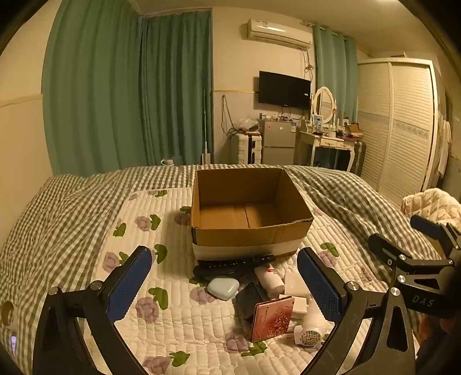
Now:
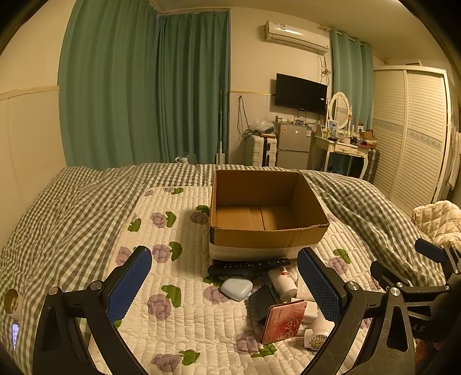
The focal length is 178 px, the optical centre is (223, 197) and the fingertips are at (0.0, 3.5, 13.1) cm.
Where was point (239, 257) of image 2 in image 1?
[223, 256]
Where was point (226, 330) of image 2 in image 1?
[215, 330]
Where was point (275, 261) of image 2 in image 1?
[259, 258]
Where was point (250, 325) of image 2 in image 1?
[238, 324]
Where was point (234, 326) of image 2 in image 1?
[222, 326]
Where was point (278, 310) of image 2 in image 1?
[265, 308]
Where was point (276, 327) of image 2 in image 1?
[264, 324]
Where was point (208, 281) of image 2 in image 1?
[194, 282]
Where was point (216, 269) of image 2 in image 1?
[202, 269]
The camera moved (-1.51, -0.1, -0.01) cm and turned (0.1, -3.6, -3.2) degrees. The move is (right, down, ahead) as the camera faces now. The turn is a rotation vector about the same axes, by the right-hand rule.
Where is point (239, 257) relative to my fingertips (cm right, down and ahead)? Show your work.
Match in image 1: (223, 256)
Lens distortion: small
Without the rotation = (223, 256) rotated by (-0.1, 3.6, 3.2) degrees = (231, 257)
Shift in x = 231 - 239 = -8 px, too small to triangulate
Estimated depth ~ 31.5 cm
Right of the camera ~ 2.9 cm
Down from the camera ~ 11.2 cm
From the fingertips = (right, down, depth) - fingertips = (2.9, 11.2, 31.5) - (0.0, 3.5, 13.1) = (2.9, 7.7, 18.4) cm
Is that point where the fingertips would close? no
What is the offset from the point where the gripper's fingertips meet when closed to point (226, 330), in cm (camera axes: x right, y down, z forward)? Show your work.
Match in image 1: (215, 330)
Lens distortion: too large to triangulate
Estimated depth ~ 21.6 cm
Right of the camera ~ 0.5 cm
Down from the camera ~ 20.3 cm
From the fingertips = (right, down, depth) - fingertips = (0.5, 20.3, 21.6) - (0.0, 3.5, 13.1) = (0.5, 16.8, 8.5) cm
Is that point where the fingertips would close? no
